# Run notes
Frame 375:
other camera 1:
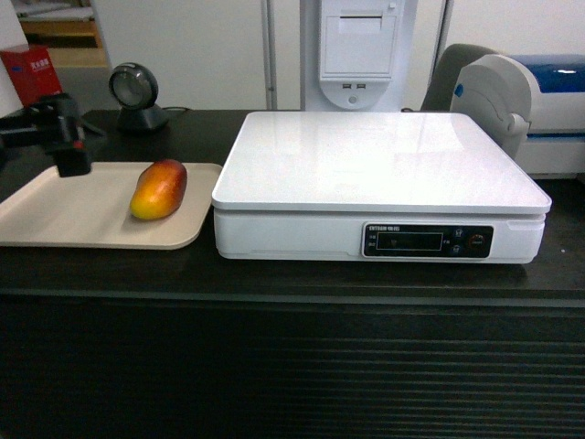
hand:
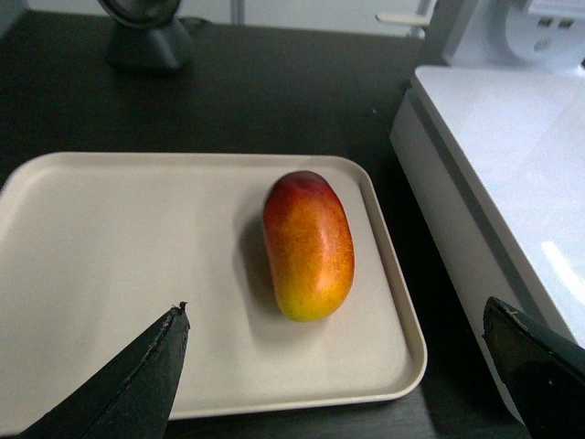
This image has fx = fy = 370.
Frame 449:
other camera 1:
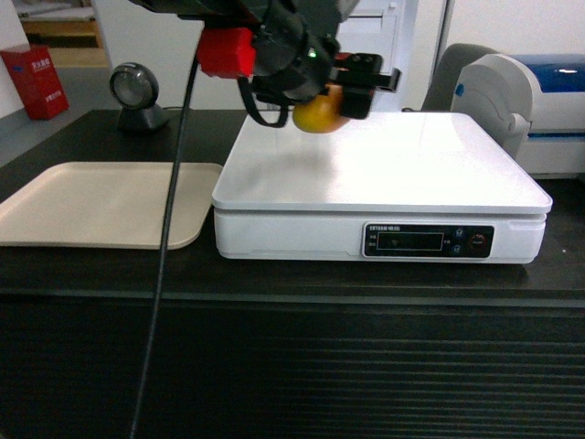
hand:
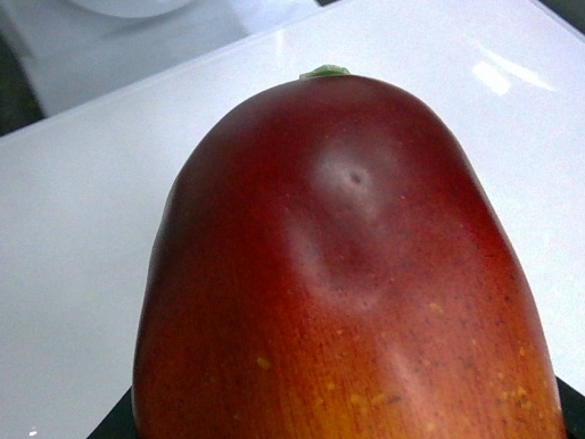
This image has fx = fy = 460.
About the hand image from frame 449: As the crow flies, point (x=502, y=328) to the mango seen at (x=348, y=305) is 2 centimetres.
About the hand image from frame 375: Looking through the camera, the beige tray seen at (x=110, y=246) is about 28 centimetres away.
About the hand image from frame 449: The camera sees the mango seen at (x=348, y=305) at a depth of 6 centimetres.
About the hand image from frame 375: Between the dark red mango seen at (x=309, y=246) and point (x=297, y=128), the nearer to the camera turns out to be the dark red mango seen at (x=309, y=246).
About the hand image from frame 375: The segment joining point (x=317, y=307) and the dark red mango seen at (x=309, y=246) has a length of 4 centimetres.
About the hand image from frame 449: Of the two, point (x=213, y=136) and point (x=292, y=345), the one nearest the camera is point (x=292, y=345).
